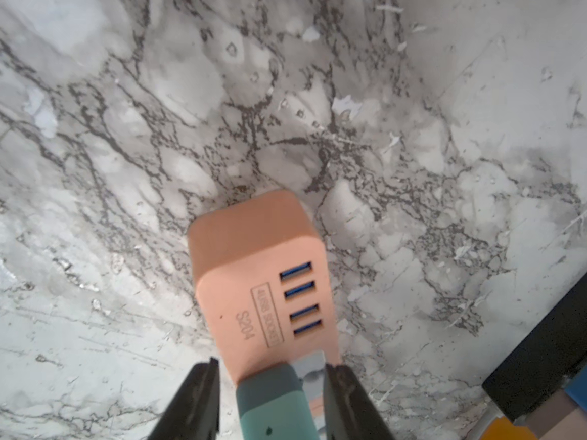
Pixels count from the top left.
[request] Given the wrist camera frame, should the end effector be moved up or down to point directly at the teal plug @ (272,425)?
[A] up
[B] down
[reply] B
[request] How far away along the pointing direction is the teal plug @ (272,425) from the gripper fingertips?
[reply] 1.4 centimetres
